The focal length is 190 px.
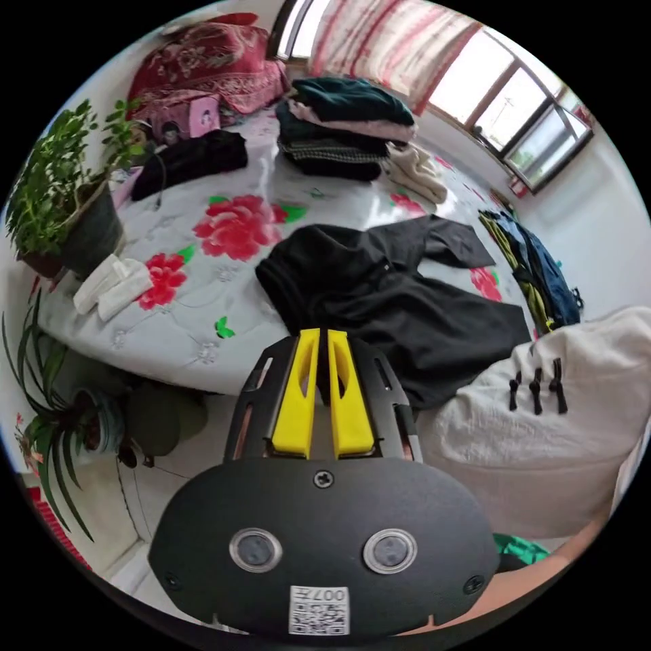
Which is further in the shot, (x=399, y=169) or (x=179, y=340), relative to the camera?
(x=399, y=169)

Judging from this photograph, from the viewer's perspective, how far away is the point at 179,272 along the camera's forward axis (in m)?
0.337

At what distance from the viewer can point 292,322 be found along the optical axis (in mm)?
359

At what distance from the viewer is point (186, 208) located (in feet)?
1.266

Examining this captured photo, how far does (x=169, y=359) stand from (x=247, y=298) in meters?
0.200

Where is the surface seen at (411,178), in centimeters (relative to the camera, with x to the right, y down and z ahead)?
(37.4, -68.7, 65.0)

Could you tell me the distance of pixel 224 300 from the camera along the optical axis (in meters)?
0.348

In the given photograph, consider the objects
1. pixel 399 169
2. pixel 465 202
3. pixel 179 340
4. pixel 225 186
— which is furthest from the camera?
pixel 465 202

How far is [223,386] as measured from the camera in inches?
12.58

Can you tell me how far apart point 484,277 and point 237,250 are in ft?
2.959

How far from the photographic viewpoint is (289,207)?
467mm

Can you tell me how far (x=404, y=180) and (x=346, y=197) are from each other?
39.2cm

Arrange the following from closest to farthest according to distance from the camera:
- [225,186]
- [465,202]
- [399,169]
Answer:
[225,186] → [399,169] → [465,202]

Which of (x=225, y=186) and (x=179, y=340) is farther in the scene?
(x=225, y=186)

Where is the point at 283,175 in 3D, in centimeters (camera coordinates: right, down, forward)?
(-15.7, -52.6, 51.1)

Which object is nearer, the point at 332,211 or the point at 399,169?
the point at 332,211

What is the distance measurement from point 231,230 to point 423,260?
21.97 inches

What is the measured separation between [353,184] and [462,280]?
53.0 cm

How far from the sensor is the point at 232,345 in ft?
1.070

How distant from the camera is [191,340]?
1.006 ft

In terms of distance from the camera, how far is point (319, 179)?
1.803ft

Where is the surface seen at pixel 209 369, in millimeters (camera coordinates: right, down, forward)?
(-221, 70, 307)

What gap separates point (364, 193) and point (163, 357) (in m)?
0.774
